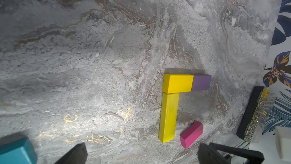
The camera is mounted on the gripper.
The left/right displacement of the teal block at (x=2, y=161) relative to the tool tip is 12.8 centimeters to the left.
